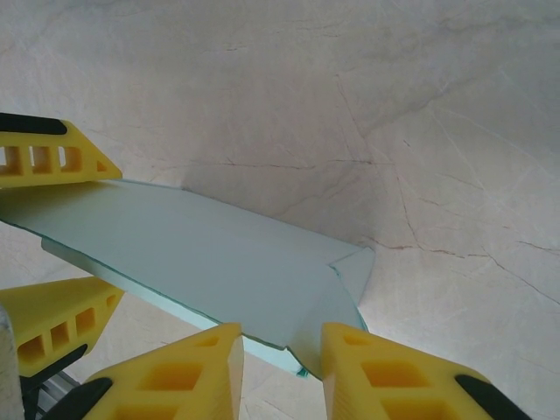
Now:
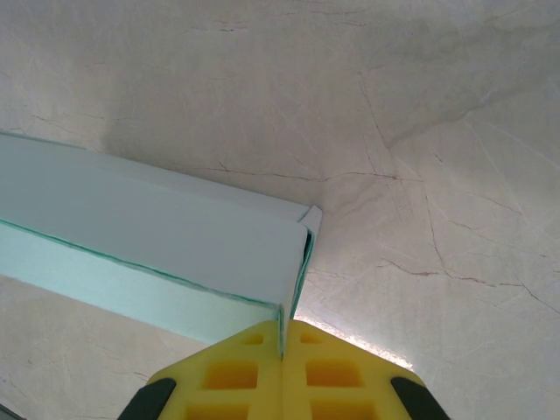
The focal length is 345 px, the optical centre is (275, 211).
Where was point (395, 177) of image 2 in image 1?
[370, 162]
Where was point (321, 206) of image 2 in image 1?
[309, 190]
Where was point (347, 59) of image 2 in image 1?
[326, 64]
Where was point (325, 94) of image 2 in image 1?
[309, 95]
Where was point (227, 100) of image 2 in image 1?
[233, 106]
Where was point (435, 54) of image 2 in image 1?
[398, 54]
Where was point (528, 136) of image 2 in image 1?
[483, 119]
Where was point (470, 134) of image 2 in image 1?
[432, 120]
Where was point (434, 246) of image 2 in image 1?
[407, 222]
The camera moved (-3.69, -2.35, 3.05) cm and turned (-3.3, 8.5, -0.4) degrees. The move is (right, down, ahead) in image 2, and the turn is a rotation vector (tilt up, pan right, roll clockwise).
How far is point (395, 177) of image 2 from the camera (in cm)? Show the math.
Match in image 1: (370, 162)
Lens distortion: small
With the camera's turn undone = (370, 162) rotated by (3.3, -8.5, 0.4) degrees = (318, 144)
Parallax in x = 318 - 395 = -77 px
Pixels from centre = 318 - 275 = 43 px
Depth = (focal length × move right - pixels from centre × move ahead) / parallax = (345 × (-3.69) - 43 × 3.05) / (-77) = (-1273.05 - 131.15) / (-77) = -1404.2 / (-77) = 18.2 cm
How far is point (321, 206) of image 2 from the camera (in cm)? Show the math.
Match in image 1: (309, 190)
Lens distortion: small
With the camera's turn undone = (309, 190) rotated by (3.3, -8.5, 0.4) degrees = (258, 170)
Parallax in x = 258 - 321 = -63 px
Pixels from centre = 258 - 275 = -17 px
Depth = (focal length × move right - pixels from centre × move ahead) / parallax = (345 × (-3.69) - (-17) × 3.05) / (-63) = (-1273.05 - (-51.85)) / (-63) = -1221.2 / (-63) = 19.4 cm
